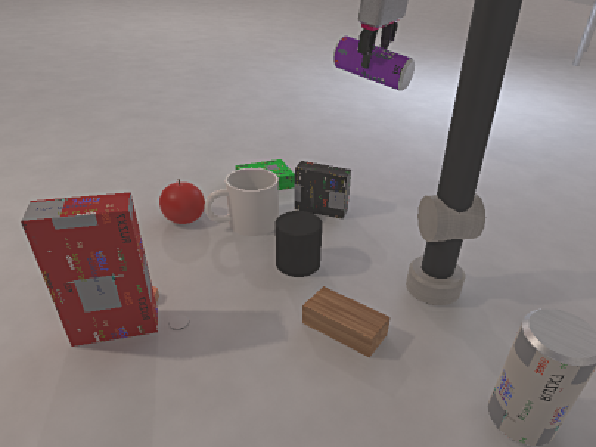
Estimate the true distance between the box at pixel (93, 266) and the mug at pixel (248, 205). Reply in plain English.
The distance of the box at pixel (93, 266) from the mug at pixel (248, 205) is about 25.7 cm.
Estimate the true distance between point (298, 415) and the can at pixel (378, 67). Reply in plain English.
The distance of point (298, 415) from the can at pixel (378, 67) is about 56.5 cm.
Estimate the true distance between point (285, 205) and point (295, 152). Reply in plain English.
The distance of point (285, 205) from point (295, 152) is about 23.0 cm.
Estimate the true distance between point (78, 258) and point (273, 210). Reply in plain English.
The distance of point (78, 258) from point (273, 210) is about 30.5 cm.
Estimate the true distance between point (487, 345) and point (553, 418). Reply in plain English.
The distance of point (487, 345) from point (553, 418) is about 13.9 cm.
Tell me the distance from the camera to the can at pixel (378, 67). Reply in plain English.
Relative to the camera, the can at pixel (378, 67) sits at a depth of 75.1 cm.
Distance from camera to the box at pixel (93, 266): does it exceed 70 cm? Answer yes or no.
No.
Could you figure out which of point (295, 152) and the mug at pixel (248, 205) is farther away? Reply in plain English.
Given point (295, 152) and the mug at pixel (248, 205), the farther one from the lens is point (295, 152).
